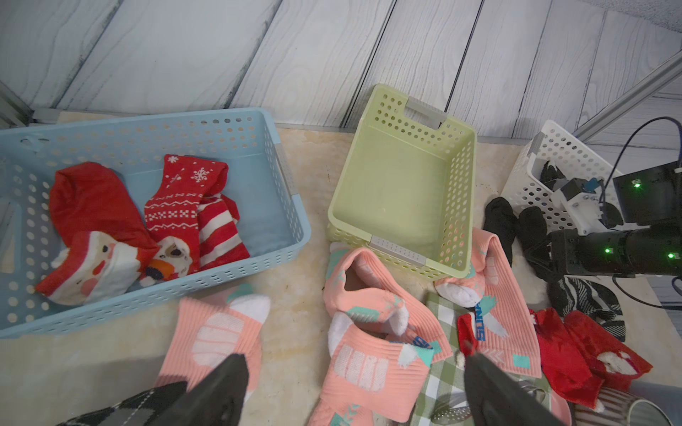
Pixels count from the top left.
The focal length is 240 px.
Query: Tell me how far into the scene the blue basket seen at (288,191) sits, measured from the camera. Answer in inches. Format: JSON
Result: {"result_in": 12.3}
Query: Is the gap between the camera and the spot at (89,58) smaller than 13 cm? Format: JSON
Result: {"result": false}
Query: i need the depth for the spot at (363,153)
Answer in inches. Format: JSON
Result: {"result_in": 18.1}
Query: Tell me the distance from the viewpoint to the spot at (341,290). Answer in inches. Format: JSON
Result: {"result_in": 10.7}
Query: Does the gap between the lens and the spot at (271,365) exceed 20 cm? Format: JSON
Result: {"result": true}
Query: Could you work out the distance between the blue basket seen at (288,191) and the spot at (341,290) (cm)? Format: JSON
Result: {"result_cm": 13.7}
